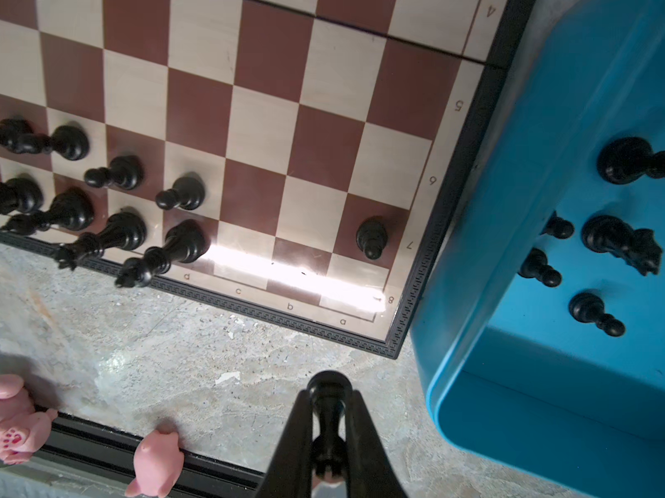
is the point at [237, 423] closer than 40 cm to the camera Yep
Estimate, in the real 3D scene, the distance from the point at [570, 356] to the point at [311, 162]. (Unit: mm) It's about 184 mm.
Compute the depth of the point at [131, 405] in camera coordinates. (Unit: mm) It's about 222 mm away.
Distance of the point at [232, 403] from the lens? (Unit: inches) About 8.3 in from the camera.
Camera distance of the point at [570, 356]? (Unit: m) Estimated at 0.170 m.
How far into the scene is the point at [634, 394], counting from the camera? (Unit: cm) Depth: 17.4 cm.
